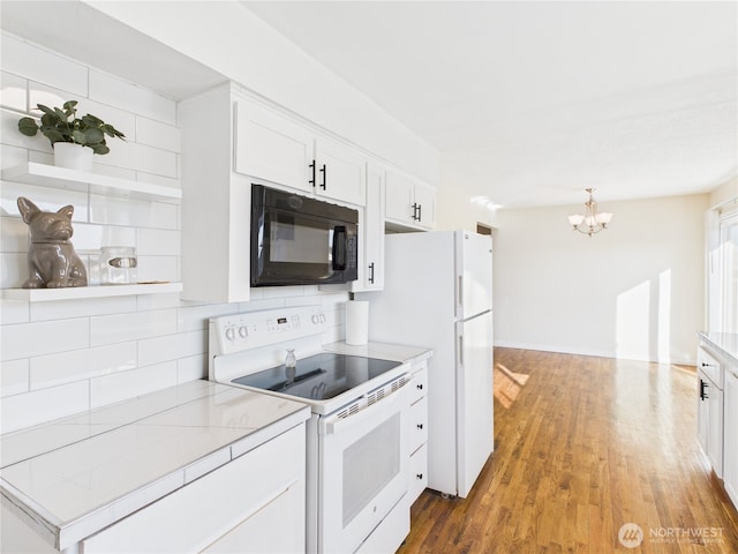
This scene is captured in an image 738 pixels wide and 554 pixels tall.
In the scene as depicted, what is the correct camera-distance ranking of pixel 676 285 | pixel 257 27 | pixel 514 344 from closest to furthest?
pixel 257 27, pixel 676 285, pixel 514 344

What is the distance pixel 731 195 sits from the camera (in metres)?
4.46

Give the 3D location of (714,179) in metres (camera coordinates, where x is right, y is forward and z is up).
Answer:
(3.93, 4.51, 1.11)

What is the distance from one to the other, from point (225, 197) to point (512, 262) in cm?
599

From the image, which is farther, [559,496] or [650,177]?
[650,177]

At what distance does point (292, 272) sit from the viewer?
1802 mm

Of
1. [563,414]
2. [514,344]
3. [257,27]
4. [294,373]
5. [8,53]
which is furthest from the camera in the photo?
[514,344]

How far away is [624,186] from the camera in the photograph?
488cm

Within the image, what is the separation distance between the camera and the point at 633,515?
2217 millimetres

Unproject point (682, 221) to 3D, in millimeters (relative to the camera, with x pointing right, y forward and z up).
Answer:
(4354, 5520, 778)

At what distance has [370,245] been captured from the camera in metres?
2.38

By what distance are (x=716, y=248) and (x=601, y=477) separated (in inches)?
159

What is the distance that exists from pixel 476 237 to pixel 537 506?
5.38 feet

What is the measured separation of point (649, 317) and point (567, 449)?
377 centimetres

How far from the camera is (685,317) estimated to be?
5492mm

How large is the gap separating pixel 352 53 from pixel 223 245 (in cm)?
111

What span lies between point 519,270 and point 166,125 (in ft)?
19.9

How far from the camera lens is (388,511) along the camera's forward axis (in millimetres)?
1821

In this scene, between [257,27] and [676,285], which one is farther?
[676,285]

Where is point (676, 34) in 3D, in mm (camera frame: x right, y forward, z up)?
(1346, 1738, 1063)

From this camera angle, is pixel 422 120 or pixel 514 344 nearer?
pixel 422 120

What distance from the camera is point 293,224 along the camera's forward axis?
1.79 metres

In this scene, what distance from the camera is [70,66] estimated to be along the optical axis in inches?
52.9
